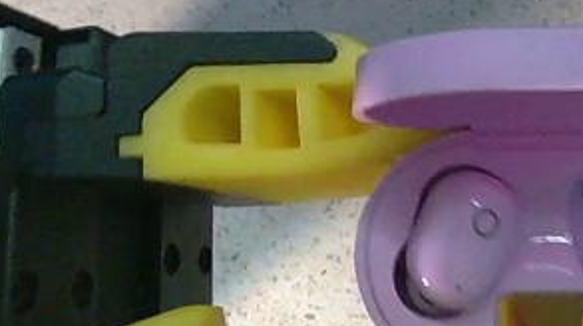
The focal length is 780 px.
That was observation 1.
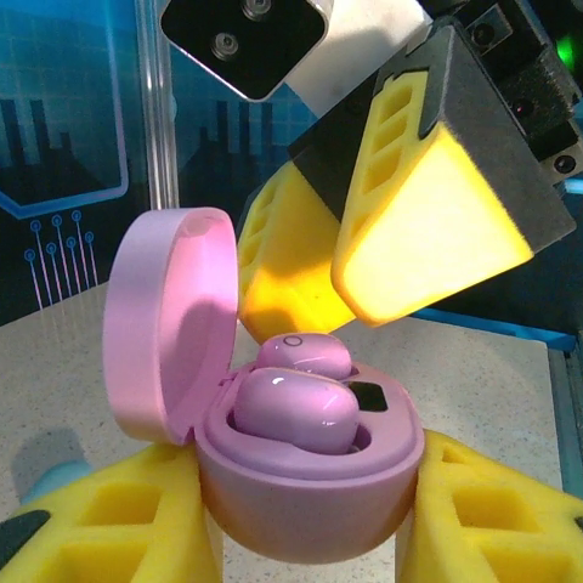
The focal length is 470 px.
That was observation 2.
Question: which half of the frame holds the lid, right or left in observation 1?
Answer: right

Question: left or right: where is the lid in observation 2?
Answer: left

